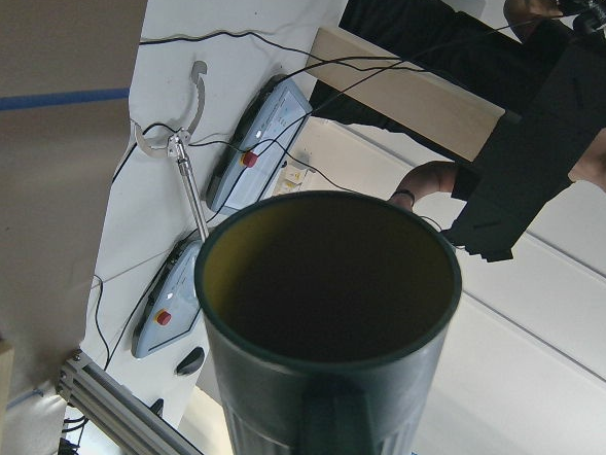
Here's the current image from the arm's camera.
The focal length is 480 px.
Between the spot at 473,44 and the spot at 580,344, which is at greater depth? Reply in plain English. the spot at 580,344
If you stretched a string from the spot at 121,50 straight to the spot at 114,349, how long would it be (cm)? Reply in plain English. That's roughly 70.6 centimeters.
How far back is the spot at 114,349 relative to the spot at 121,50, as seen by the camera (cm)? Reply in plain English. About 53.6 centimeters.
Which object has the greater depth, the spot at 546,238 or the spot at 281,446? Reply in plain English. The more distant is the spot at 546,238.
